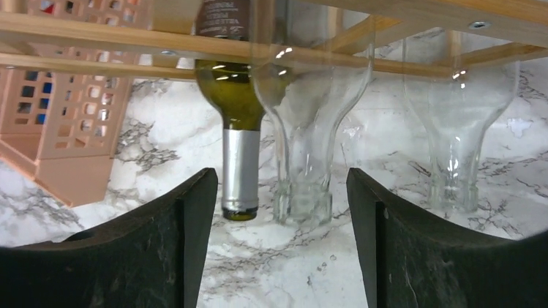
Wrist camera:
If the gripper picked up the rack seen at (416,0), would it bring it closer to the camera or farther from the camera to place it at the bottle seen at (222,20)? Answer: farther
Left or right: which lateral move takes the gripper toward the rack seen at (416,0)? Answer: right
Is the rack seen at (416,0) positioned on the right or on the left of the bottle seen at (222,20), as seen in the image? Answer: right
